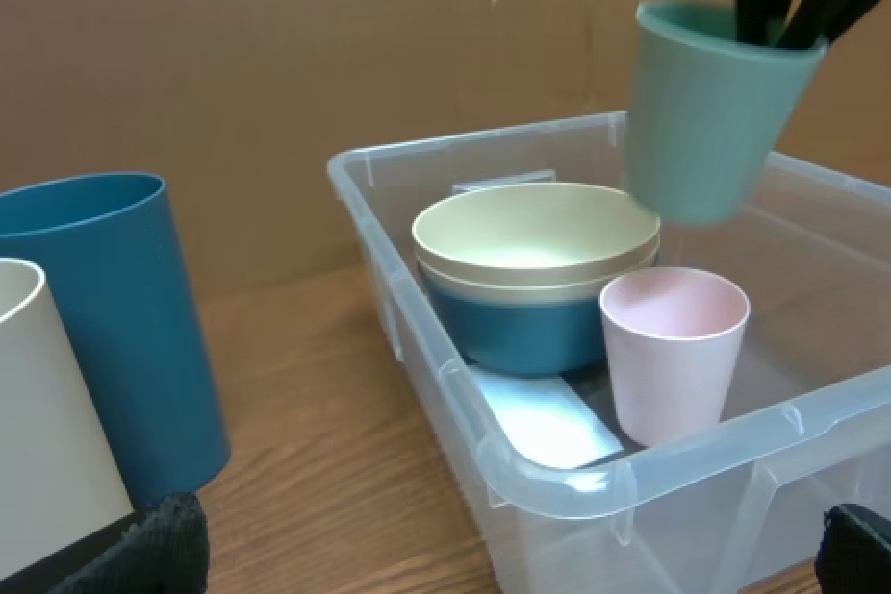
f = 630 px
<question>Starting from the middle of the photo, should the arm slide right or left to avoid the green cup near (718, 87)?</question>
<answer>Left</answer>
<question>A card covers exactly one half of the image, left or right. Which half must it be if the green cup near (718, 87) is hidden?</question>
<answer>Right</answer>
